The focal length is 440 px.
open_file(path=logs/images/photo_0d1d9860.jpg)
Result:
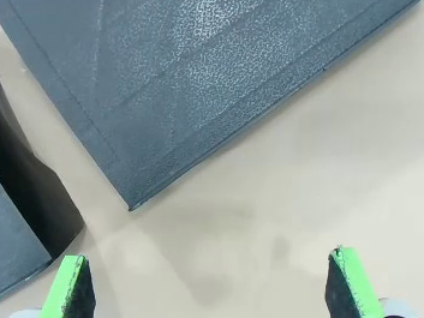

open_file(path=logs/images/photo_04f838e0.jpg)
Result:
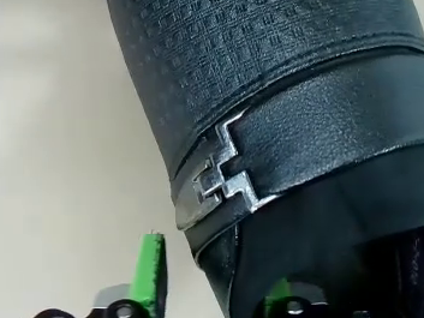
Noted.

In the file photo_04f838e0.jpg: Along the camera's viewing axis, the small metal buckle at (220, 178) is 10.3 centimetres out.
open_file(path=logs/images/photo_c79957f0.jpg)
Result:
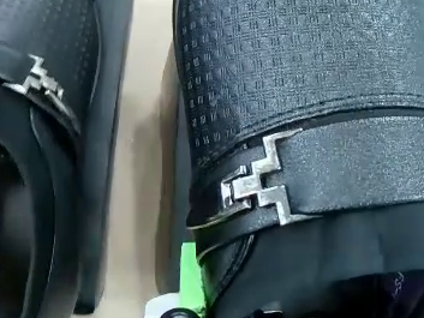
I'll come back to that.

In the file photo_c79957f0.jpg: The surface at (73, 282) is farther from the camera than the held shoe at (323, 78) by 10.4 centimetres.
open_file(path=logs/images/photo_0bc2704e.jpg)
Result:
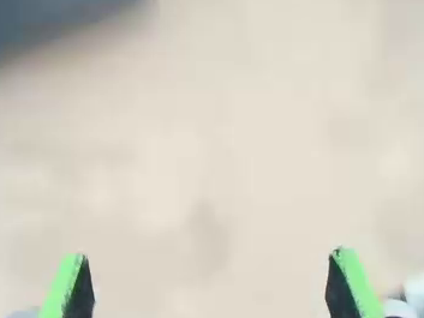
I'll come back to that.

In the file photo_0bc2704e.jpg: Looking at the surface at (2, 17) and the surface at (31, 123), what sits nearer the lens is the surface at (2, 17).
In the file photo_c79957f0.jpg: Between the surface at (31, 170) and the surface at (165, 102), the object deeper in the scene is the surface at (165, 102).
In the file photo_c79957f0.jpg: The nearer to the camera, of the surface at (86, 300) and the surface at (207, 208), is the surface at (207, 208).
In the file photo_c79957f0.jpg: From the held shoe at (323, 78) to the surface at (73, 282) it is 15.8 centimetres.
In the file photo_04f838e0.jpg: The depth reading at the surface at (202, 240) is 11.0 centimetres.
